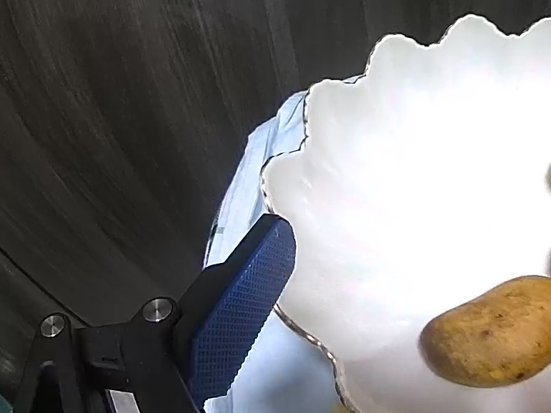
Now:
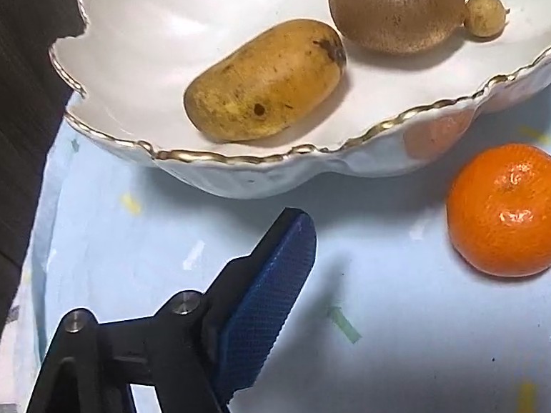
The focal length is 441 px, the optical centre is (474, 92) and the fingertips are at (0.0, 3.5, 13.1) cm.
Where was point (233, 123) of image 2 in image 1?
[492, 383]
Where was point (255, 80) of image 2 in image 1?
[521, 354]
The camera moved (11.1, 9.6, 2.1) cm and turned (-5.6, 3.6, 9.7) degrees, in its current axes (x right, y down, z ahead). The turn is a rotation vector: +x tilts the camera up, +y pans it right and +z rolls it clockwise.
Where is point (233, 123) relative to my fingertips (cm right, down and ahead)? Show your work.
In image 1: (492, 383)
Lens distortion: too large to triangulate
Estimated depth ≈ 15.4 cm
Right of the camera ≈ -9.4 cm
Down from the camera ≈ 1.2 cm
Offset = (right, down, depth) - fingertips = (-9.4, 1.2, 15.4) - (0.0, 3.5, 13.1) = (-9.4, -2.3, 2.3) cm
If I closed now, would that point be between the fingertips? no
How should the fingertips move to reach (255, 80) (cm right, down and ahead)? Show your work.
In image 1: (521, 354)
Lens distortion: too large to triangulate
Estimated depth ≈ 15.6 cm
Right of the camera ≈ -8.5 cm
Down from the camera ≈ -0.5 cm
Offset = (right, down, depth) - fingertips = (-8.5, -0.5, 15.6) - (0.0, 3.5, 13.1) = (-8.5, -4.0, 2.5) cm
If I closed now, would that point be between the fingertips? no
